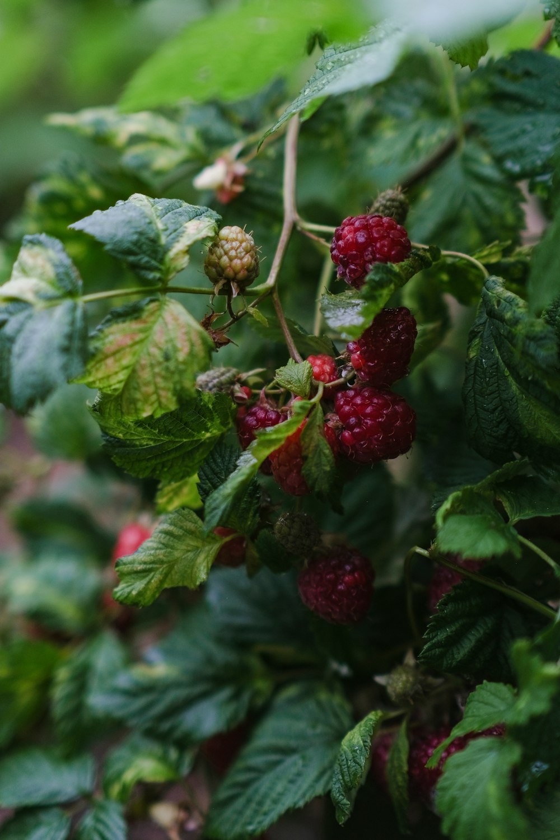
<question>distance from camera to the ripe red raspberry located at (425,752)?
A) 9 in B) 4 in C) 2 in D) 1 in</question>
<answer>A</answer>
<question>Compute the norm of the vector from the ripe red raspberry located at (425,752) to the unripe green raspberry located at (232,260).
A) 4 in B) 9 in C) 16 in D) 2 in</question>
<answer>A</answer>
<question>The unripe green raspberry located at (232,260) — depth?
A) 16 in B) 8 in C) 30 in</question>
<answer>B</answer>
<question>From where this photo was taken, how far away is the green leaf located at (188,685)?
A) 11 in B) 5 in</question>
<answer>A</answer>
